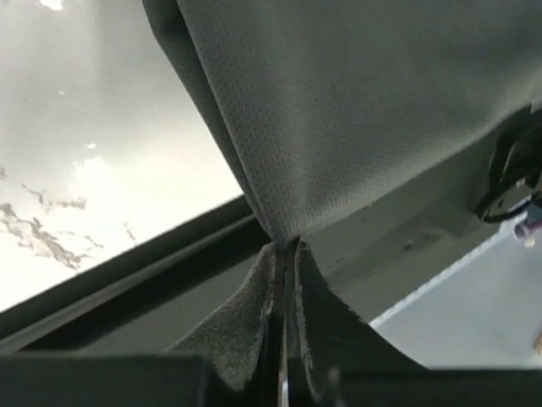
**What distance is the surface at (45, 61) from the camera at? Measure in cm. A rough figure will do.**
14 centimetres

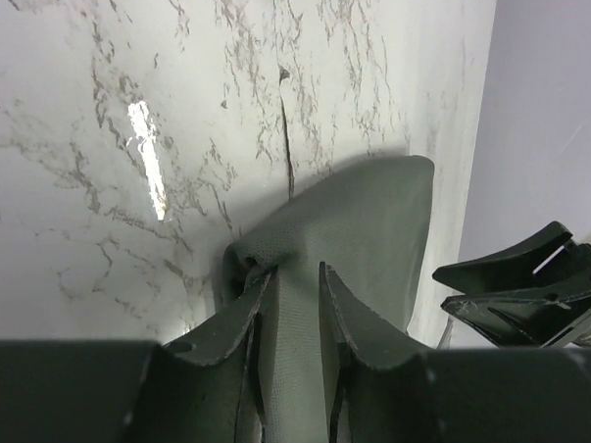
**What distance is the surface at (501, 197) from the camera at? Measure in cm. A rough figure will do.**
68 centimetres

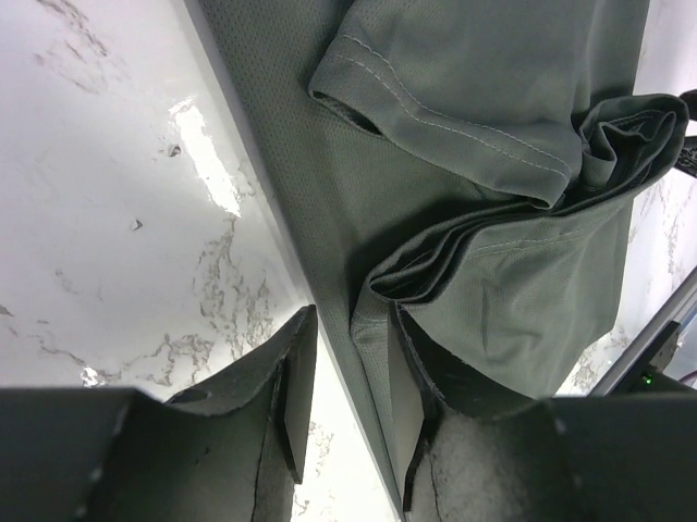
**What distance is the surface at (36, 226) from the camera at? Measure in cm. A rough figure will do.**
10 centimetres

